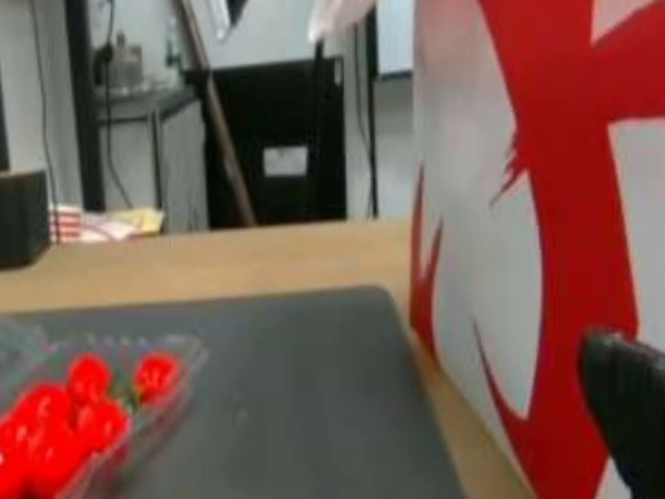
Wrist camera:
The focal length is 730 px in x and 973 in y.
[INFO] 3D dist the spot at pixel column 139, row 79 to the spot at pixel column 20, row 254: 146.7 centimetres.
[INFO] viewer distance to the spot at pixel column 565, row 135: 29.9 centimetres.
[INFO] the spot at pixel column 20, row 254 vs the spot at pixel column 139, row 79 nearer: The spot at pixel column 20, row 254.
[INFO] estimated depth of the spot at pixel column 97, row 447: 34.0 centimetres.
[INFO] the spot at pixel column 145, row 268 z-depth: 72.7 centimetres.
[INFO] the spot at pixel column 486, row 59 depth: 35.1 centimetres.
